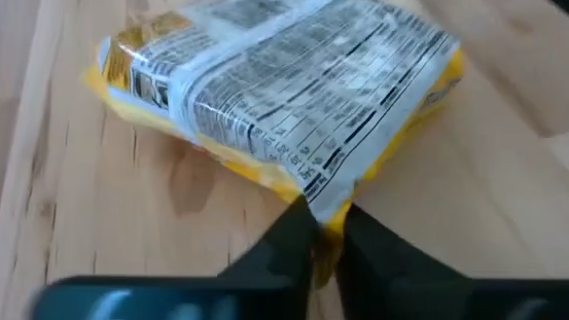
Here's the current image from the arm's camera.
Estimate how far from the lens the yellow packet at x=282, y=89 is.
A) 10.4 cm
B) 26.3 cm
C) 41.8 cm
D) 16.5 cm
A
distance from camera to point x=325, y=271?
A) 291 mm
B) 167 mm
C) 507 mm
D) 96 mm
D
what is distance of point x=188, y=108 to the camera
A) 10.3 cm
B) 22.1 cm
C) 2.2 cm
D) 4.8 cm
A
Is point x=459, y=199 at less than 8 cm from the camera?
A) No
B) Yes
A
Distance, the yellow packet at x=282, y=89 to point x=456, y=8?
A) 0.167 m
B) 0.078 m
A
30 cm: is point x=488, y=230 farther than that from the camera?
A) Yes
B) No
B
